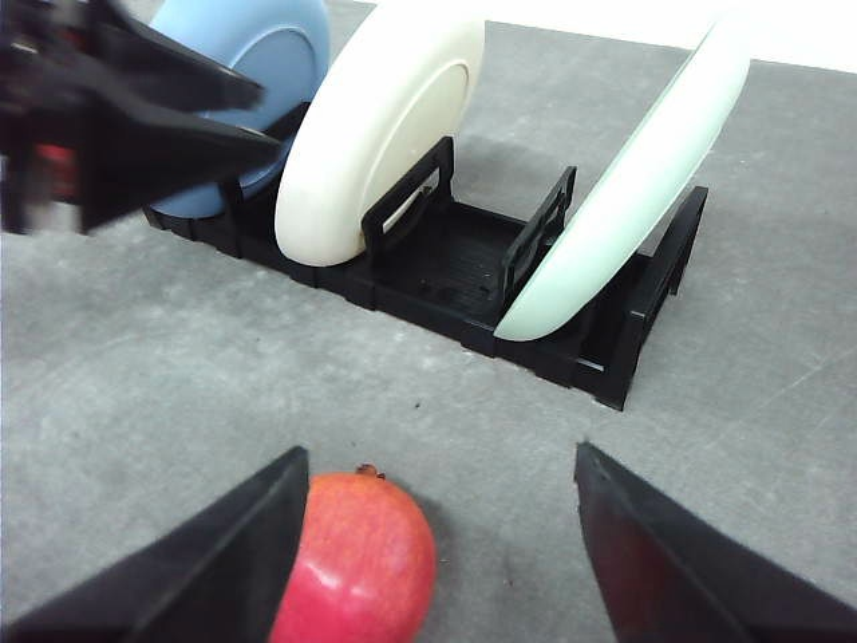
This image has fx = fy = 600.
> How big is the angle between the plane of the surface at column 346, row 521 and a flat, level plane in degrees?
10
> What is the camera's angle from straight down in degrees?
43
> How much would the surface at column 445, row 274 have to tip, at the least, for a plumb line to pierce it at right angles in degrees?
2
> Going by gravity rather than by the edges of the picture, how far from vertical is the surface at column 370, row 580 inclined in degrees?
58
